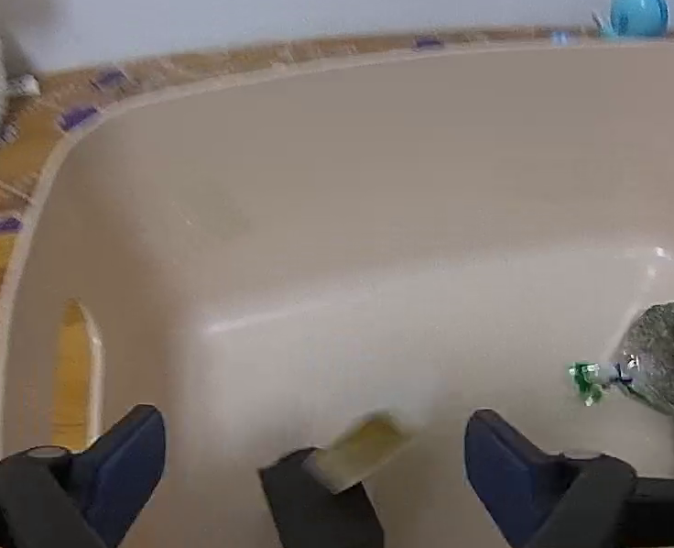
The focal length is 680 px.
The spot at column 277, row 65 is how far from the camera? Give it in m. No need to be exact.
Roughly 0.50 m.

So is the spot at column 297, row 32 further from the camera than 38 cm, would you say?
Yes.

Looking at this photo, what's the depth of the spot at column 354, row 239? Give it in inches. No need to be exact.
Roughly 12 in.

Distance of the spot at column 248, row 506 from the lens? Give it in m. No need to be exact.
Roughly 0.25 m.

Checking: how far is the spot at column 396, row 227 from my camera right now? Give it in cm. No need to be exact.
Roughly 30 cm.

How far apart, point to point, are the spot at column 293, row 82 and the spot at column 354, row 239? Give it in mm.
Roughly 83 mm.

